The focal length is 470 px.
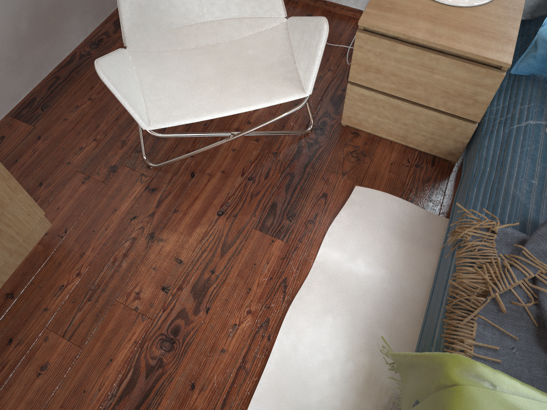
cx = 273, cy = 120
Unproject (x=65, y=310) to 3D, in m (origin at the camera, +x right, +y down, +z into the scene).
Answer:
(-0.61, 0.56, 1.36)

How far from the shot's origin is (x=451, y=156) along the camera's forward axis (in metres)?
1.60

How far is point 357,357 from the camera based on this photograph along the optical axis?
1.26 m

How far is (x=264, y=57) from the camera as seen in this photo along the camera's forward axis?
5.16 feet

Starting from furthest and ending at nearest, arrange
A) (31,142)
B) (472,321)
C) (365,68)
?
(31,142), (365,68), (472,321)

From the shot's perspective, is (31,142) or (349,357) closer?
(349,357)

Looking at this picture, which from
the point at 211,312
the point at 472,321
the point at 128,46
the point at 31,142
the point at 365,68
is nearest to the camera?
the point at 472,321

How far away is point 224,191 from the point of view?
1.60 m

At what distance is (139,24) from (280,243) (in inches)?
34.6

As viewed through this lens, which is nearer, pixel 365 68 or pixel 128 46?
pixel 365 68

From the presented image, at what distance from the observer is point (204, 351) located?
1.29 m

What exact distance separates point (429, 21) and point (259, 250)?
865 mm

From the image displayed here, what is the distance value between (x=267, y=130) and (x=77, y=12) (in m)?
0.98

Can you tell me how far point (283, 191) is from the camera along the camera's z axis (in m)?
1.59

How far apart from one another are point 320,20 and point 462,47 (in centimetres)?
42

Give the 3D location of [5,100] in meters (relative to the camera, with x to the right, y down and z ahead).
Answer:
(-1.03, -0.08, 1.79)

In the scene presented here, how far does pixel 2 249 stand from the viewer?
1.20 meters

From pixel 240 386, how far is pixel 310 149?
792 millimetres

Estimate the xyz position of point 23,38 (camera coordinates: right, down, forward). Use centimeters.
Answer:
(-95, -31, 177)

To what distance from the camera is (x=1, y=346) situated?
1307 mm

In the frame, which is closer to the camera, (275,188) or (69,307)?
(69,307)

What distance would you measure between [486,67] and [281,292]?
2.87 ft

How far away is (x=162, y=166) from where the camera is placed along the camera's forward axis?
5.46 ft
